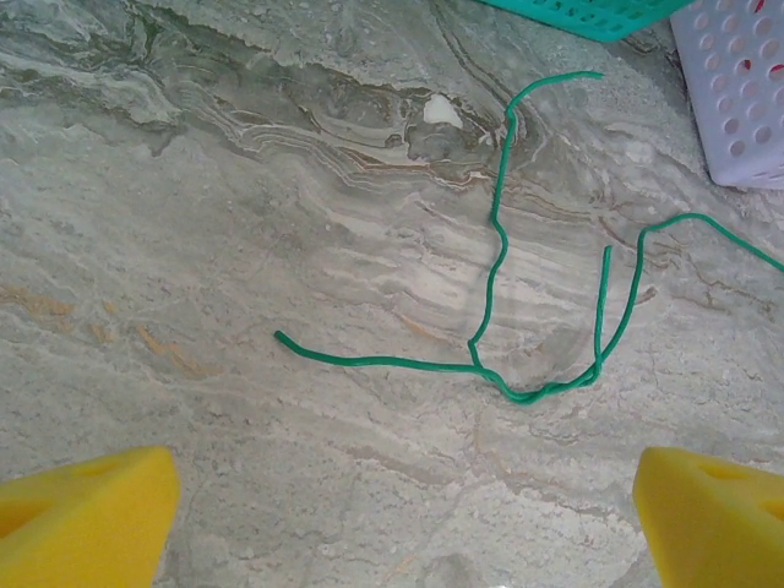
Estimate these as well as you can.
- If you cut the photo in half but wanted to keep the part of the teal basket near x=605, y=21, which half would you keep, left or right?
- right
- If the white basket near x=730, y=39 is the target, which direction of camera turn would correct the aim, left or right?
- right
